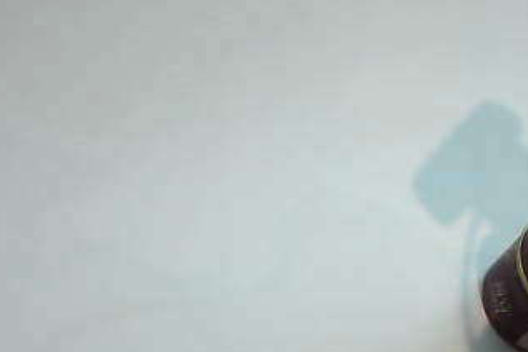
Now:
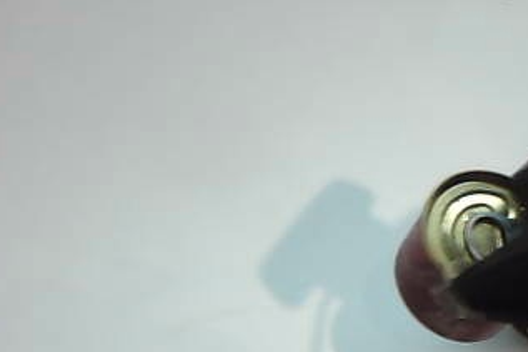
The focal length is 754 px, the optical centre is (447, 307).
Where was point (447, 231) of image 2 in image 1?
moved
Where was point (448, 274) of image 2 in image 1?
moved
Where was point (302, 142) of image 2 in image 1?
[233, 80]
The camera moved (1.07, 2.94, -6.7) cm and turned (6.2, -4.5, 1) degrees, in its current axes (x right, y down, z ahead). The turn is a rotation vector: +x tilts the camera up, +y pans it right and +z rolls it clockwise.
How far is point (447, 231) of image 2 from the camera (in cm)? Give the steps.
In image 1: it moved, so can't triangulate
Depth ~ 25.7 cm
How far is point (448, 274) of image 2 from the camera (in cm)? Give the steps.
In image 1: it moved, so can't triangulate
Depth ~ 25.2 cm
